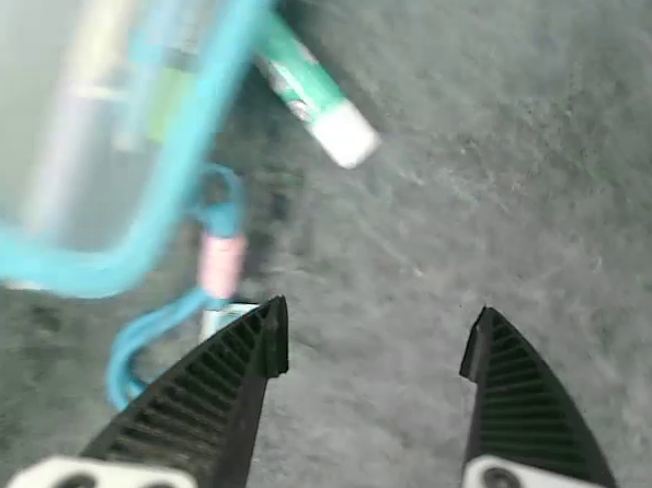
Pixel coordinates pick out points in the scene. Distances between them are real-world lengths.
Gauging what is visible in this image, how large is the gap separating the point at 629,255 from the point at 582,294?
2.7 cm

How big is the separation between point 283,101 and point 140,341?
5.08 inches

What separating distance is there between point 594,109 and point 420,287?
0.351 feet

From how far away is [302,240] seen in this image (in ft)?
0.73

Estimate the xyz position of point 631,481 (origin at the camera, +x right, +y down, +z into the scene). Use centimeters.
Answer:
(16.1, 12.5, 25.9)

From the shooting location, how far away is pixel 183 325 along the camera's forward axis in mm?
233

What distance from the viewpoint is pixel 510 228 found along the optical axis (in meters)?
0.22

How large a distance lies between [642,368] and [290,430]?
176mm

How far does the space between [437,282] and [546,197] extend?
2.41 inches

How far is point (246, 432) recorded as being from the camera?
9.9cm

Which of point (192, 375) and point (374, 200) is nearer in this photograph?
point (192, 375)

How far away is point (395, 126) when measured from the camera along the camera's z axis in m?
0.21

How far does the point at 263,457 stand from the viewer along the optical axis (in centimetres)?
25.3

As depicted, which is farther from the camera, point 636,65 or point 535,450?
point 636,65

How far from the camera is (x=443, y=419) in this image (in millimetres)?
249

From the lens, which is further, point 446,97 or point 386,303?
point 386,303

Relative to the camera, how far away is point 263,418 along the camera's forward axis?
0.25 meters

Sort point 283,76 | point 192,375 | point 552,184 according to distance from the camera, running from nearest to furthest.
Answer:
point 192,375, point 283,76, point 552,184

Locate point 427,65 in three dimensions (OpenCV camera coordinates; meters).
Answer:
(0.043, -0.075, 0.206)

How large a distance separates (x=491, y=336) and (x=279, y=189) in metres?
0.13

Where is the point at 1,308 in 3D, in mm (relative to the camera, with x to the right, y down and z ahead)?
(-149, 30, 231)

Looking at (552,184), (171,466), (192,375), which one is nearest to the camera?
(171,466)

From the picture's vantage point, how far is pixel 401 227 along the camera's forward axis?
22.2 cm
